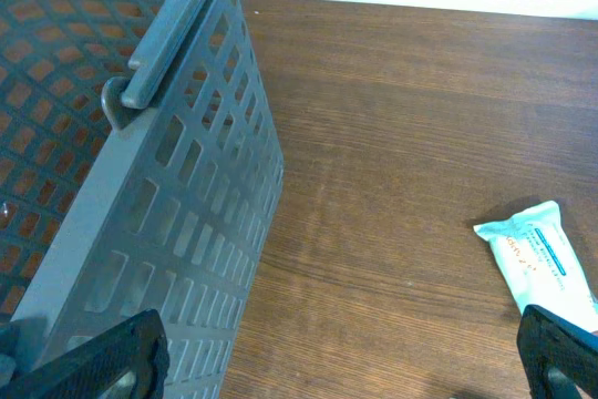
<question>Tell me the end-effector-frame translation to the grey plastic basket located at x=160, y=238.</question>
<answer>left by 0.098 m, down by 0.030 m, forward by 0.091 m</answer>
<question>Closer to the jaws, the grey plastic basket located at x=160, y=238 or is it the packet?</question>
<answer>the grey plastic basket</answer>
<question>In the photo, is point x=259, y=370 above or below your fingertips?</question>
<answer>below</answer>
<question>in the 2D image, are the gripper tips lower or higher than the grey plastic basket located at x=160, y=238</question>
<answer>lower</answer>
